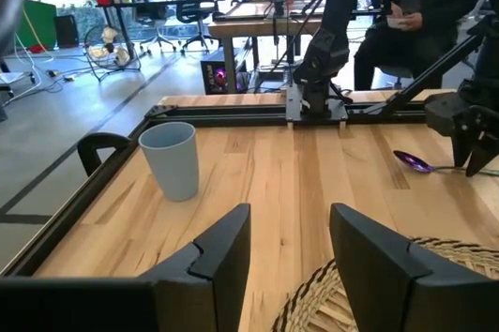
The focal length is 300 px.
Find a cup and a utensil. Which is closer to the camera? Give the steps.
Cup: at (175, 149), depth ~ 41.4 cm
Utensil: at (409, 158), depth ~ 51.3 cm
Depths: 41.4 < 51.3
Answer: cup
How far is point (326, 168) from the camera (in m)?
0.530
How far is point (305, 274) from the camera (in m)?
0.353
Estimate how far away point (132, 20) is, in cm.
415.0
